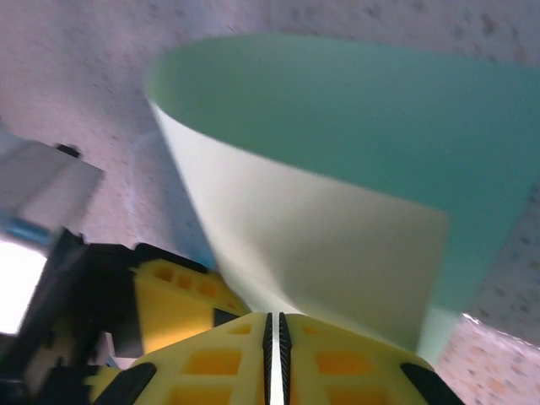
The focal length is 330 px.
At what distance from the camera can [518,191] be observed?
0.073 m

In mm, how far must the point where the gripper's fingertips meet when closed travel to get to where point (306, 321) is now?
15

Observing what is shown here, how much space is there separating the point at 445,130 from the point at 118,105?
0.192 meters

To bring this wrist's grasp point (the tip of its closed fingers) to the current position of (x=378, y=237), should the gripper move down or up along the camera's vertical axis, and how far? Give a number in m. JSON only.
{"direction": "up", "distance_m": 0.027}

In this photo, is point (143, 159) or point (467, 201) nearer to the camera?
point (467, 201)

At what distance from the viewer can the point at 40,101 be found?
329 millimetres

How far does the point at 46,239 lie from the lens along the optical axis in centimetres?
7.6

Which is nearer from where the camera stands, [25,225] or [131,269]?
[25,225]

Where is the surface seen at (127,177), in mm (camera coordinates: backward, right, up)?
(-226, -98, 19)

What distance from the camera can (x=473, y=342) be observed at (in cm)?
8.9

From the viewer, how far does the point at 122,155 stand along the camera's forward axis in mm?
221

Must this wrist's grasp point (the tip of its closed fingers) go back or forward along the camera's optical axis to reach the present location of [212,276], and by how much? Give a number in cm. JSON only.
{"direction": "forward", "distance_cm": 7.9}

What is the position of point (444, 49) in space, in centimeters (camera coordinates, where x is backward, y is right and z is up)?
(-7.4, 3.9, 3.6)

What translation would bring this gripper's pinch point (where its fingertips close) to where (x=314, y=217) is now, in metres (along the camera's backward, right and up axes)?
(0.008, 0.010, 0.032)

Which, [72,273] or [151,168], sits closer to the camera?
[72,273]

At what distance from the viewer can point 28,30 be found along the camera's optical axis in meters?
0.288

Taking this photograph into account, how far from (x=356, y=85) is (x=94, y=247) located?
134mm

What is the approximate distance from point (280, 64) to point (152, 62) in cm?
9.5

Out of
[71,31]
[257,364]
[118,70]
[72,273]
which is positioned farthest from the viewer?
[71,31]

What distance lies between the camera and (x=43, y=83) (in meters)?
0.303

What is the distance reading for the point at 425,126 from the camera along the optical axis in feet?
0.244

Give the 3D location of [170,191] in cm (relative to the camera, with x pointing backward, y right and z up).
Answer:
(-18.7, -5.7, 0.8)

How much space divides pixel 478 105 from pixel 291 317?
0.215ft

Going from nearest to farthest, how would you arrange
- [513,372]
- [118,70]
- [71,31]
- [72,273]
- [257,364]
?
[257,364] → [513,372] → [72,273] → [118,70] → [71,31]

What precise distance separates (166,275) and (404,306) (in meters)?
0.120

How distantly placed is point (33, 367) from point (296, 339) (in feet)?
0.307

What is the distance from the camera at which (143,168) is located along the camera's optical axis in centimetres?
20.3
